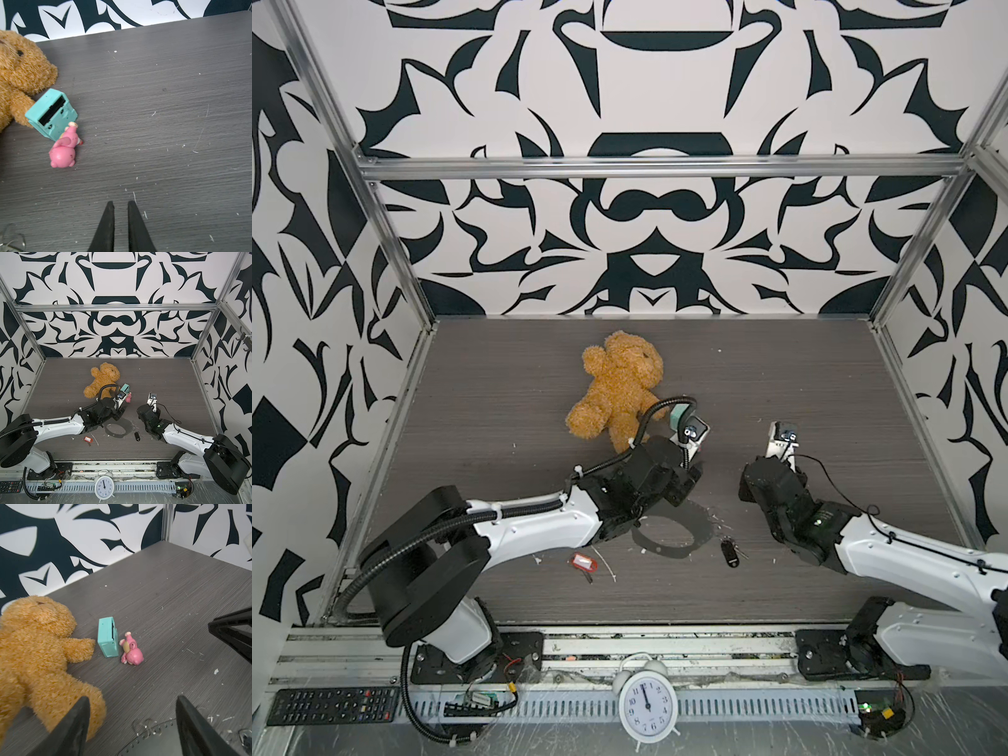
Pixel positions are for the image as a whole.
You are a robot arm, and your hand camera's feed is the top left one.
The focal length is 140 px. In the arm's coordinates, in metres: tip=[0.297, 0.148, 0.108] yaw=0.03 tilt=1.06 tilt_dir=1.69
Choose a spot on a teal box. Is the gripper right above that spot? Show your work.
Teal box: at (51, 111)
Where the gripper would land: (133, 216)
Offset right in the image ≈ -0.114 m
Offset up in the image ≈ 0.130 m
Image right, in the arm's axes = (cos(yaw), sin(yaw)) = (cos(0.03), sin(0.03)) = (1.000, 0.030)
Image up, in the arm's axes = (-sin(yaw), cos(yaw)) = (-0.030, 1.000)
Move = offset right × image right + offset up × image up = -0.114 × (1.000, 0.030) + 0.130 × (-0.030, 1.000) = (-0.118, 0.127) m
New position = tip + move = (0.297, 0.148) + (-0.118, 0.127) = (0.179, 0.275) m
Distance to move = √((-0.118)² + 0.127²) = 0.173 m
Lined up (within 0.02 m)? 0.173 ≥ 0.02, so no
